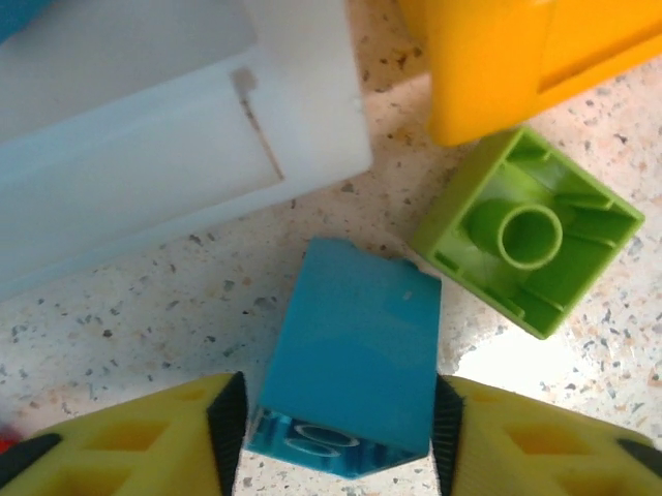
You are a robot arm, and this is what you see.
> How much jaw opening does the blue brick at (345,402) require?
about 3.1 centimetres
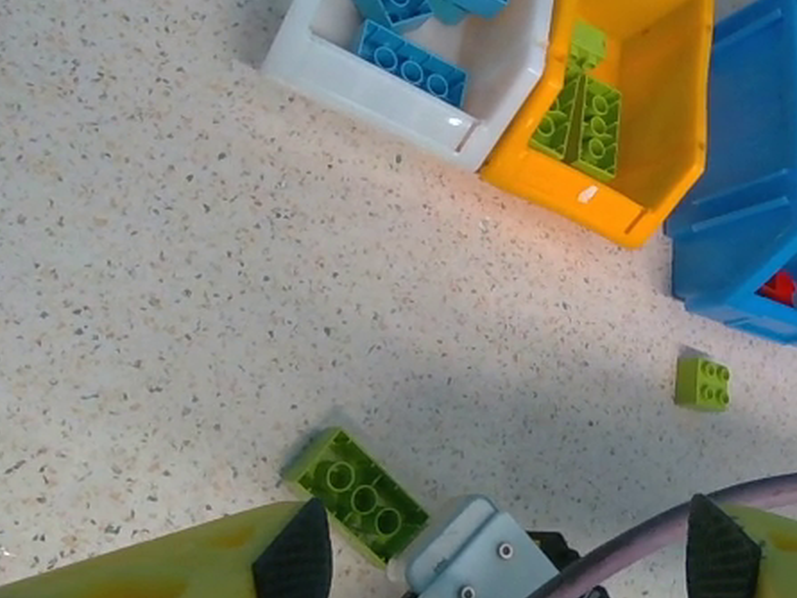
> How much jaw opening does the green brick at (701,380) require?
about 3.7 centimetres
